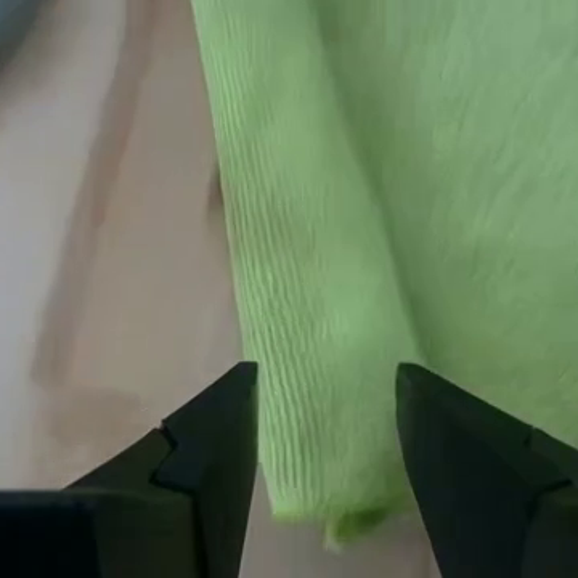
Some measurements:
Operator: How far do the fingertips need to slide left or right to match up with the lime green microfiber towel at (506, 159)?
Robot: Should be 5.6 centimetres right.
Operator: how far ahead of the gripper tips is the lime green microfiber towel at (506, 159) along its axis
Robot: 5.9 centimetres from the fingertips.
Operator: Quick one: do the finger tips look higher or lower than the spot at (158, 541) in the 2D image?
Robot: The finger tips are higher in the 2D image.
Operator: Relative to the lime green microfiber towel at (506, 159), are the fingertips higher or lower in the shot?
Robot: The fingertips are lower in the shot.
